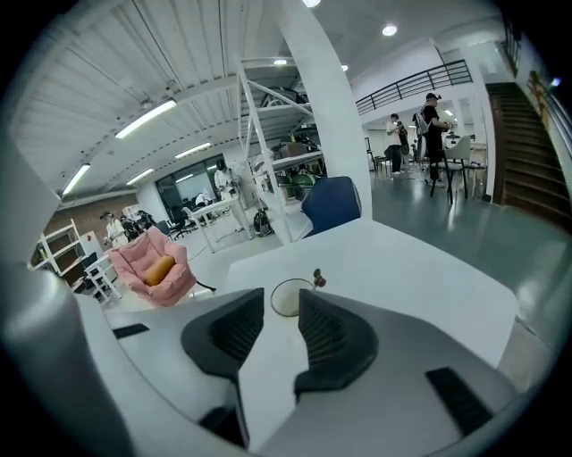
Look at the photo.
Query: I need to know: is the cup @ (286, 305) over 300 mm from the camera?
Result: no
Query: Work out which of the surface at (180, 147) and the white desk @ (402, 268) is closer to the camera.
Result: white desk @ (402, 268)
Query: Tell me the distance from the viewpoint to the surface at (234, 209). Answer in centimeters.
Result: 279.8
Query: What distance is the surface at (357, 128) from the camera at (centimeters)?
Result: 76.8
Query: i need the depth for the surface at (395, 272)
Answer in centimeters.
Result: 27.4
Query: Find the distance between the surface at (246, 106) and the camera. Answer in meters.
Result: 1.301
